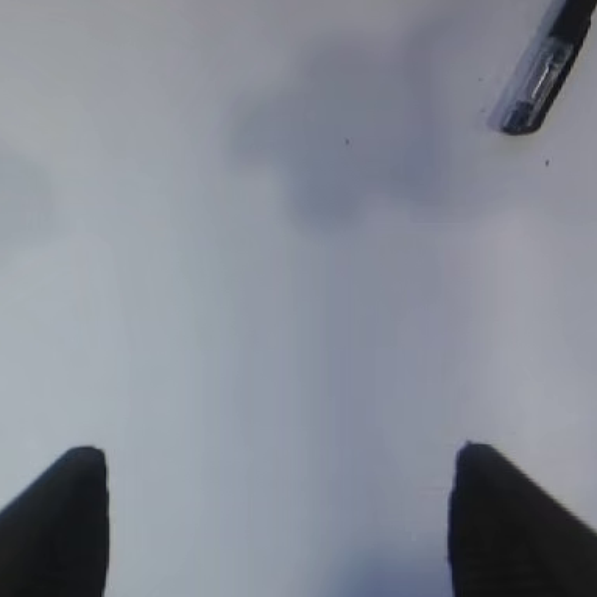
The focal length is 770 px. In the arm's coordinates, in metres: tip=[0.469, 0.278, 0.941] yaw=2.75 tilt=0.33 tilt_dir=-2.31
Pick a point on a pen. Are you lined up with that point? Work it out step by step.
Pen: pixel (555, 58)
Going straight down, the gripper lands at: (222, 360)
Offset right in the picture: about 0.121 m
Offset up in the picture: about 0.111 m
Picture right, in the arm's axes = (cos(yaw), sin(yaw)) = (cos(2.75), sin(2.75)) = (-0.924, 0.382)
Picture up, in the arm's axes = (-sin(yaw), cos(yaw)) = (-0.382, -0.924)
Move = offset right * picture right + offset up * picture up = 0.121 * (-0.924, 0.382) + 0.111 * (-0.382, -0.924) = (-0.154, -0.056) m
New position = tip + move = (0.469, 0.278) + (-0.154, -0.056) = (0.315, 0.222) m
Distance to move = sqrt((-0.154)^2 + (-0.056)^2) = 0.164 m
Lined up (within 0.02 m)? 0.164 >= 0.02, so no
